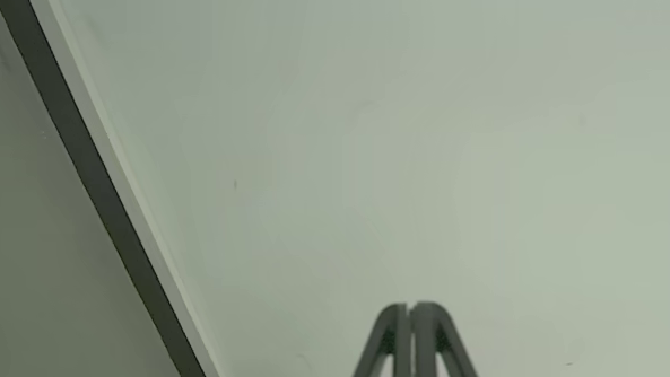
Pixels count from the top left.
### Tell me the distance from the viewpoint to point (294, 156).
About 0.687 meters.

### Which is at less depth: point (666, 167) or point (137, 325)?
Point (666, 167).

### Tell me how far it is between point (666, 167) and point (409, 252).
About 0.321 meters.

### Point (409, 252) is how far from the camera?
About 0.709 meters.

### Depth of point (74, 58) from the viewer?
About 0.683 meters.

### How far does the camera sit from point (102, 343)?
About 0.736 meters.

